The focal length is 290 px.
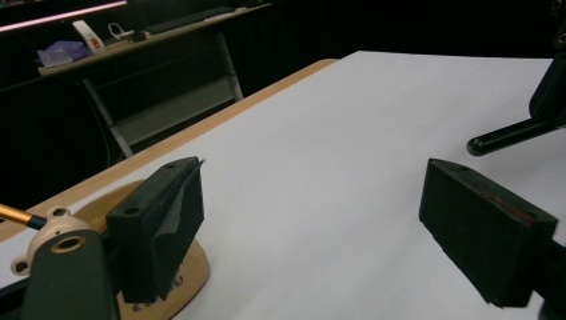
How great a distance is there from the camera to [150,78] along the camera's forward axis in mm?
1592

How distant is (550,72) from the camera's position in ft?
0.58

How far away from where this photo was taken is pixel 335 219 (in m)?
0.24

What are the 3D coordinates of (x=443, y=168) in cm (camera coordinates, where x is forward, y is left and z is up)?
(8.7, -4.8, -0.2)

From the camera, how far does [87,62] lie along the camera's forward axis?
3.095ft

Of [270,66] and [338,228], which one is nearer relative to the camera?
[338,228]

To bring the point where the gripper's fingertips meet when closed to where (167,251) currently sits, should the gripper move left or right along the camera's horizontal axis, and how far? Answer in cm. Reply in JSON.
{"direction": "left", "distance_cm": 3.9}

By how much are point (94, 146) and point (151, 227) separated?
181.0cm

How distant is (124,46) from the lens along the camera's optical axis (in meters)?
1.09

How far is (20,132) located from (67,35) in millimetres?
472

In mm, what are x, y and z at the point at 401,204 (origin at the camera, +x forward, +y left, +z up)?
(243, -99, -37)

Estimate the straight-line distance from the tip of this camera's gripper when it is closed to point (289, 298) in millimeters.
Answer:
119

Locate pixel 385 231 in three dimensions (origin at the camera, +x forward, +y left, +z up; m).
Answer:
(0.225, -0.079, -0.055)

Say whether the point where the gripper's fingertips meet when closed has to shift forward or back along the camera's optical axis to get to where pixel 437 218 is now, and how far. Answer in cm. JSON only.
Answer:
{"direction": "back", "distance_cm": 2.5}

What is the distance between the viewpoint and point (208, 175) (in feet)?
1.13

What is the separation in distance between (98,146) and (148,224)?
1815 millimetres

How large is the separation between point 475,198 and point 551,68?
16.9cm

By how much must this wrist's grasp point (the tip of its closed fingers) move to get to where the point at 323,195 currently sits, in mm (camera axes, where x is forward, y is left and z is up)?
(159, -28, -25)

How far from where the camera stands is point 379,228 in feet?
0.75

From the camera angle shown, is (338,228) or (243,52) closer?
(338,228)

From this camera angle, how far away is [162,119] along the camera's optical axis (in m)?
1.69

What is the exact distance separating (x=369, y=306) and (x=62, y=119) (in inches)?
69.38

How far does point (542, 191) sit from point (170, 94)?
1738 millimetres

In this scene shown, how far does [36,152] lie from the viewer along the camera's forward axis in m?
1.28

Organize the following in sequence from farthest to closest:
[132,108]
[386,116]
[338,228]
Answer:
[132,108], [386,116], [338,228]

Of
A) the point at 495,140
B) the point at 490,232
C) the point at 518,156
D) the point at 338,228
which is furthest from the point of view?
the point at 518,156

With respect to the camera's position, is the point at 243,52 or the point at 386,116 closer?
the point at 386,116
